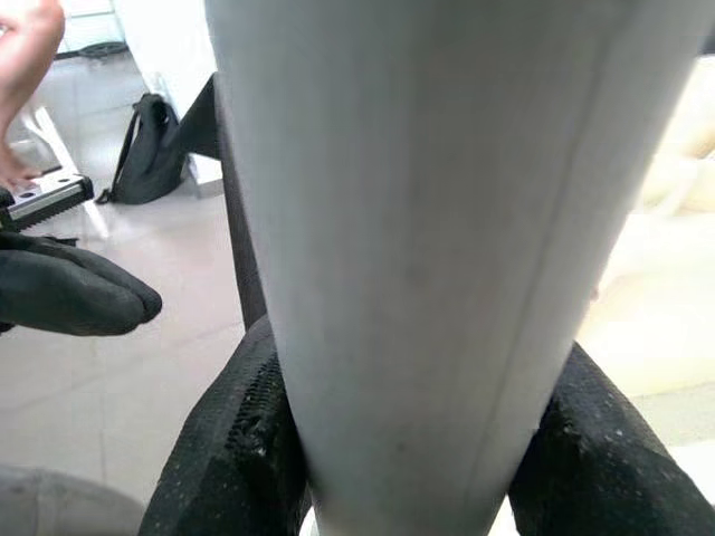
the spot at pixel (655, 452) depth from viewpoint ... 57 millimetres
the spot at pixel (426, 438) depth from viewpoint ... 54 millimetres
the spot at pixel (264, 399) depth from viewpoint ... 63 millimetres
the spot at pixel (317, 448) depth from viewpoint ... 61 millimetres
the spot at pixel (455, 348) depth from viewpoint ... 53 millimetres
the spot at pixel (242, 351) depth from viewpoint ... 74 millimetres
